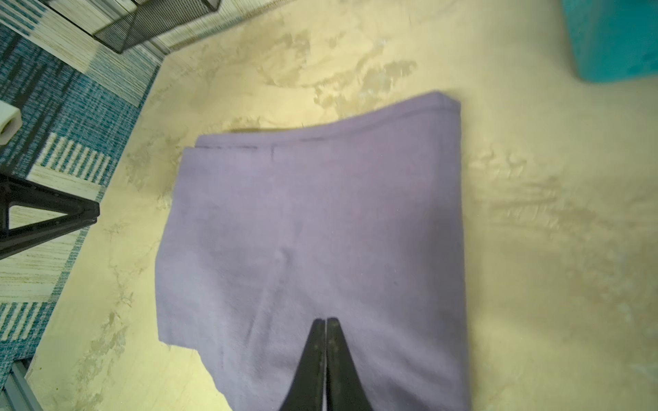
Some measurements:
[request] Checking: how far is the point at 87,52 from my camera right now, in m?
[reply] About 0.530 m from the camera.
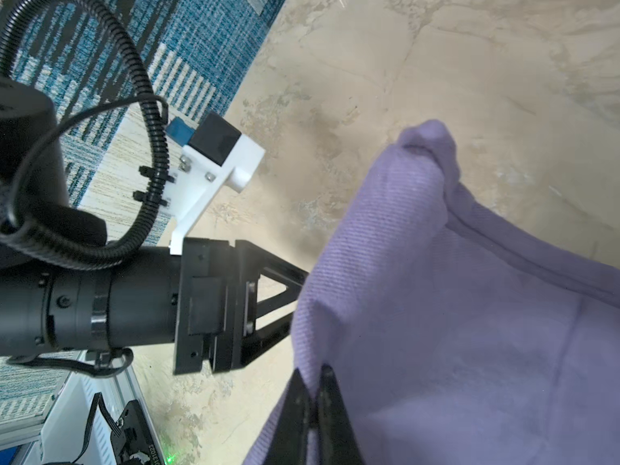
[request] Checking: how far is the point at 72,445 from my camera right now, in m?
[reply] About 0.483 m from the camera.
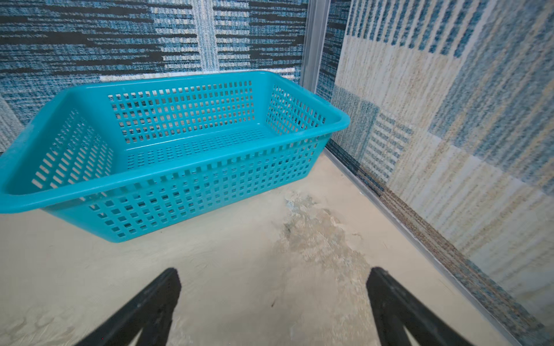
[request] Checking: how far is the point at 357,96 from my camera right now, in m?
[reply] About 0.369 m from the camera.
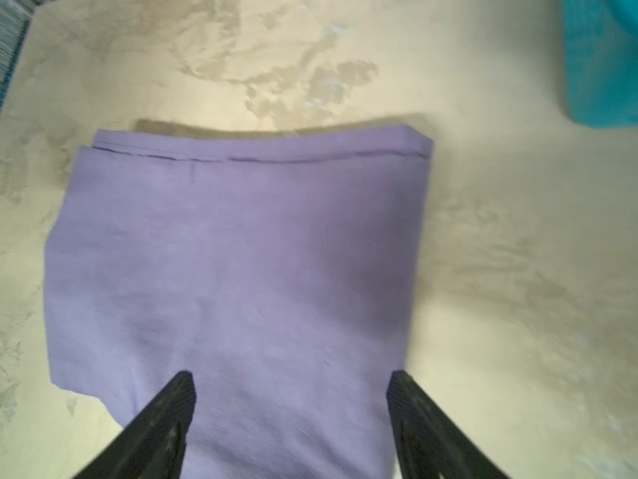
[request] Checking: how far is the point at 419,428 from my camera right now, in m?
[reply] About 0.079 m from the camera.
